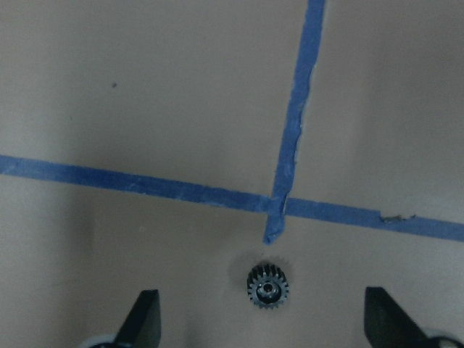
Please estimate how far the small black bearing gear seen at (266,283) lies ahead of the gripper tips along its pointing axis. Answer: Around 0.7 inches.
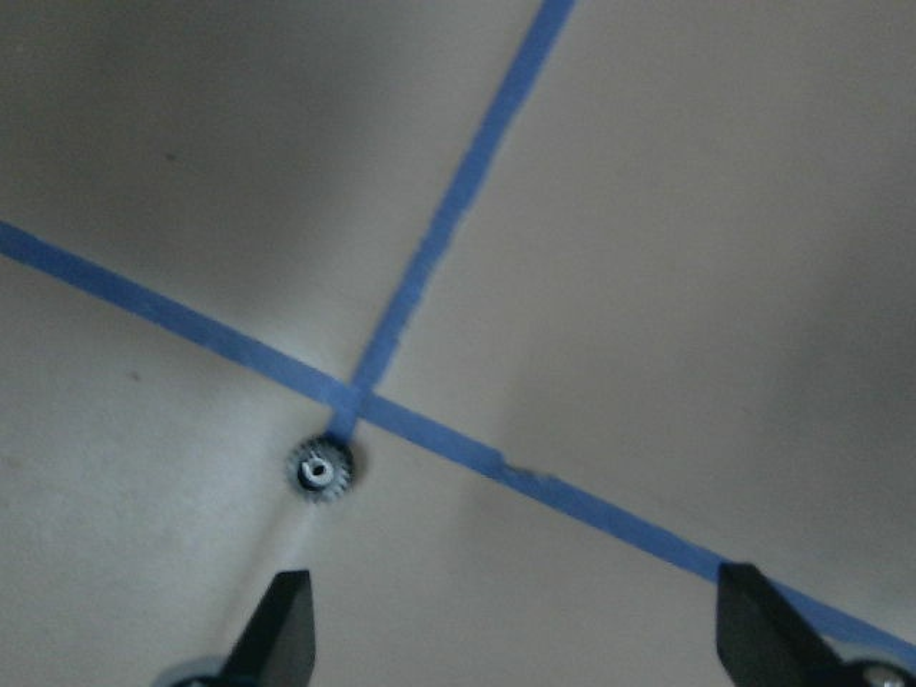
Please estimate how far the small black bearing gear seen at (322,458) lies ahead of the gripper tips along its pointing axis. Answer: Around 2.7 inches.
